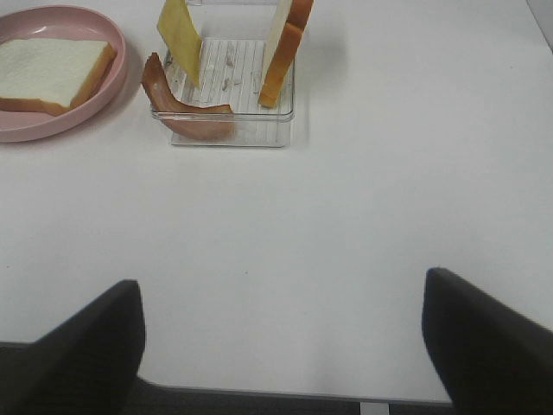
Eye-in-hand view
The top bread slice at (290, 17) lies ahead of the gripper tips, along the gripper axis, by 30.3 cm.
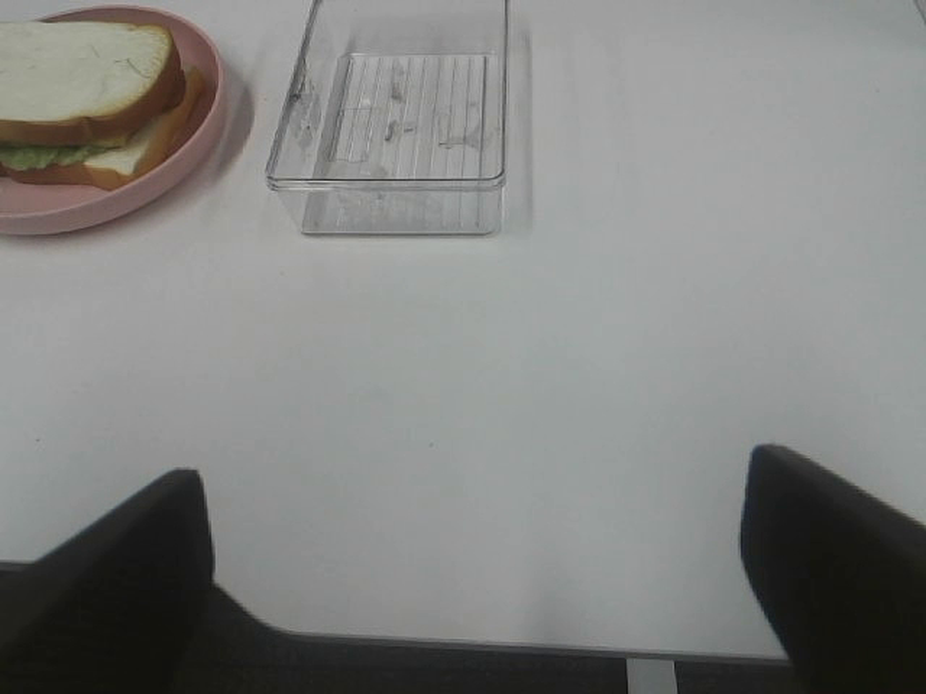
The plate at (34, 210) lies ahead of the gripper tips, along the gripper axis, by 34.9 cm.
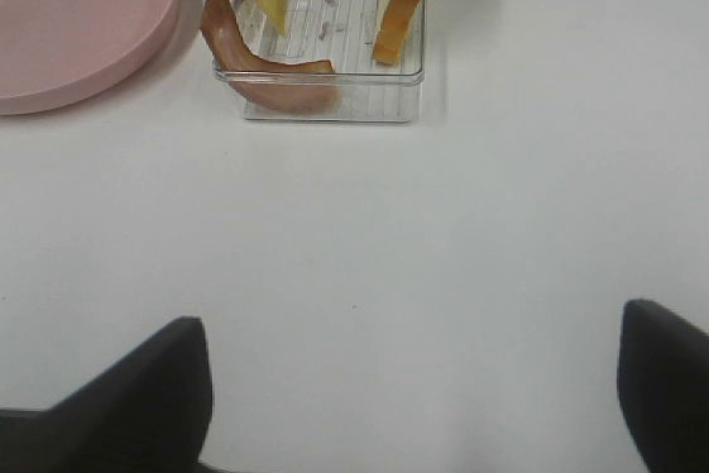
The top bread slice at (397, 15) lies ahead of the gripper tips, along the gripper axis, by 33.6 cm.
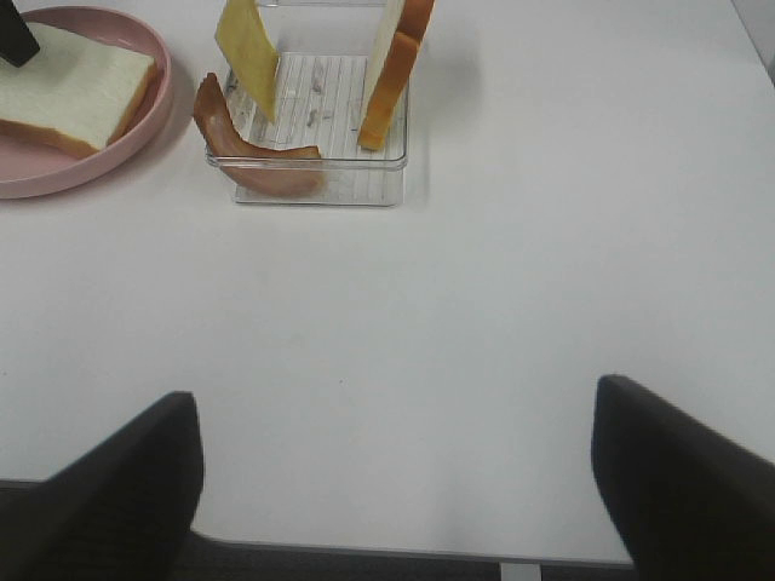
The top bread slice at (74, 99) lies ahead of the gripper tips, along the gripper axis, by 37.7 cm.
